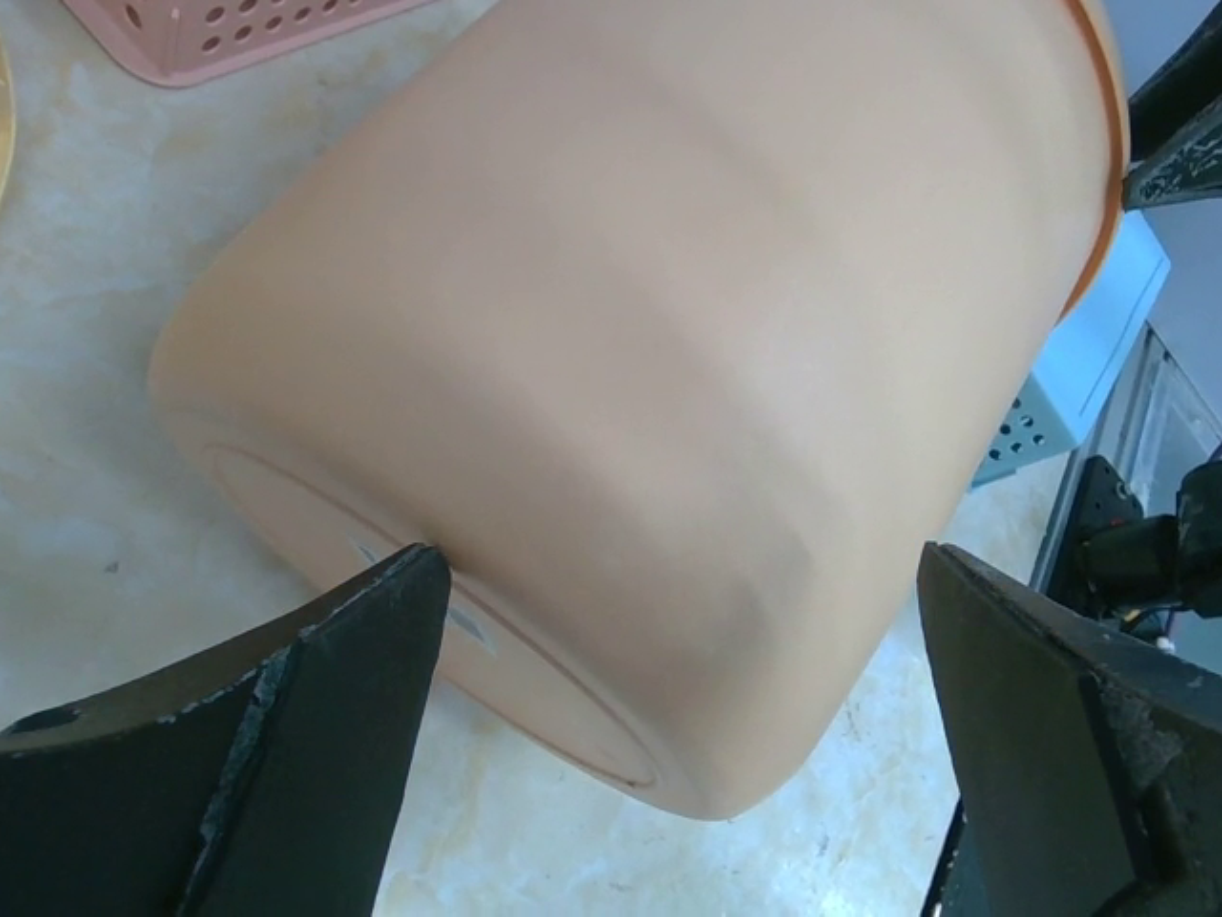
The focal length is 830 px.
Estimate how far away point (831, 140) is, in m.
0.185
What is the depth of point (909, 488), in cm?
18.7
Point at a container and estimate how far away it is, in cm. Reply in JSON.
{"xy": [613, 339], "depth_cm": 15.2}
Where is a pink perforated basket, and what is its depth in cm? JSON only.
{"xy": [180, 39], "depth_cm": 31.1}
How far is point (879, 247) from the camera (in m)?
0.185
